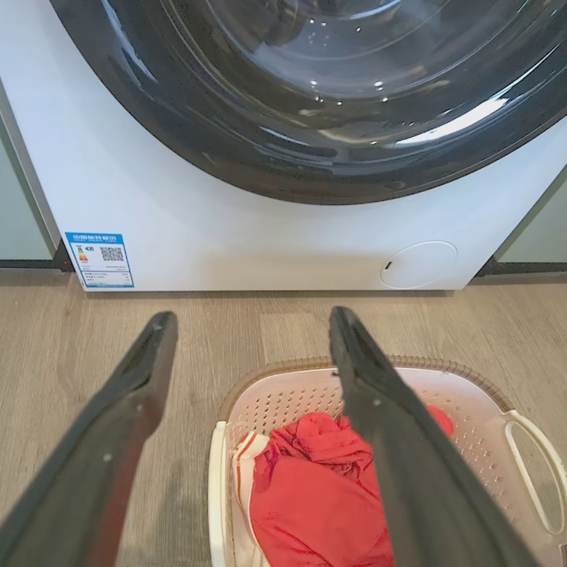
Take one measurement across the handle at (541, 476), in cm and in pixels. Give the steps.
Real span: about 3.7 cm
Edges: (525, 483), (563, 467)
Span in the image = sqrt((563 - 525)^2 + (483 - 467)^2) = 41 px
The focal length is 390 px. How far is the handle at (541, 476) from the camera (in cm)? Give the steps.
Depth = focal length * real span / span in the image = 390 * 3.7 / 41 = 35.2 cm
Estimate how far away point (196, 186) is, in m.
0.423
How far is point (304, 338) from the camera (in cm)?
58.1
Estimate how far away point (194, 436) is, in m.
0.473
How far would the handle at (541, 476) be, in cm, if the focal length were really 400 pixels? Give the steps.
Depth = focal length * real span / span in the image = 400 * 3.7 / 41 = 36.1 cm
